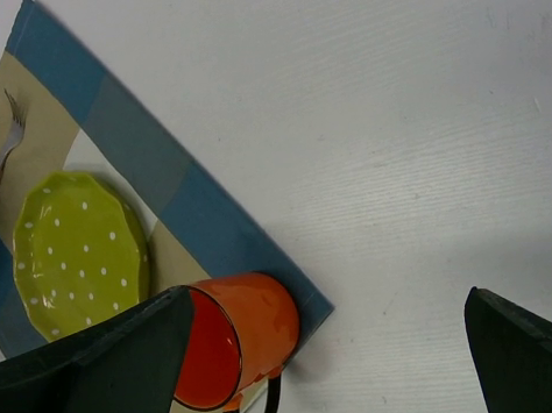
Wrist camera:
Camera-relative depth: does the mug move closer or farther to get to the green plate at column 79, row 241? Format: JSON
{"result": "farther"}
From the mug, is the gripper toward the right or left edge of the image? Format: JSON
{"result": "right"}
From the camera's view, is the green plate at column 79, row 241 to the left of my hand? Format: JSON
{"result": true}
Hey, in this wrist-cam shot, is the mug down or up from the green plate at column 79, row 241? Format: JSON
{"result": "down"}
